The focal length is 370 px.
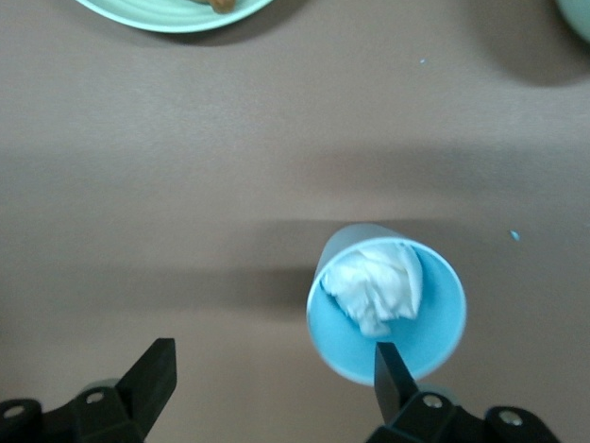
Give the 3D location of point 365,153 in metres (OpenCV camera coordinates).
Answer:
(0.047, -0.045, 0.241)

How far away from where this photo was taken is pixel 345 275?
0.216 m

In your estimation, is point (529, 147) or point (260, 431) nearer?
point (529, 147)

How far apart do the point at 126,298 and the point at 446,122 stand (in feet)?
0.837

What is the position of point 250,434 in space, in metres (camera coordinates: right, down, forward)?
(-0.036, 0.172, 0.292)

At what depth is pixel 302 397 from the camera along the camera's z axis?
0.927ft

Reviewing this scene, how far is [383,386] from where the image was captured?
13.3 cm

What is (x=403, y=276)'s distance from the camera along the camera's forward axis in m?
0.211

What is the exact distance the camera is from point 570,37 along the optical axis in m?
0.222

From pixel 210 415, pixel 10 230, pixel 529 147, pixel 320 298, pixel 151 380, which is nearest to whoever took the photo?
pixel 151 380

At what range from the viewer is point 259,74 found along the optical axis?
233mm

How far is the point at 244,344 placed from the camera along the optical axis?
0.274 metres

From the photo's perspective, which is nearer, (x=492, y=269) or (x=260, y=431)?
(x=492, y=269)

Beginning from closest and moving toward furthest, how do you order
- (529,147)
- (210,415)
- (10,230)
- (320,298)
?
(320,298) → (529,147) → (10,230) → (210,415)

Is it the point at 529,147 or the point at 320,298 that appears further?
the point at 529,147

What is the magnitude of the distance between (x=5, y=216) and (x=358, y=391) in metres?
0.288

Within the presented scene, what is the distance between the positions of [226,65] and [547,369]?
0.317 meters

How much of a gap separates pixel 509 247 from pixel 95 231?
0.291 metres

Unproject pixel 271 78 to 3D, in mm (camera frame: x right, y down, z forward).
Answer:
(-15, -91, 233)

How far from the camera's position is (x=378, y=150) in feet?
0.790

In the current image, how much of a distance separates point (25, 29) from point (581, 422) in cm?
48.2

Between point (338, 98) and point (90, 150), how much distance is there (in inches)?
6.66

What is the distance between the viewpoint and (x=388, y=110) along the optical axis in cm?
23.5
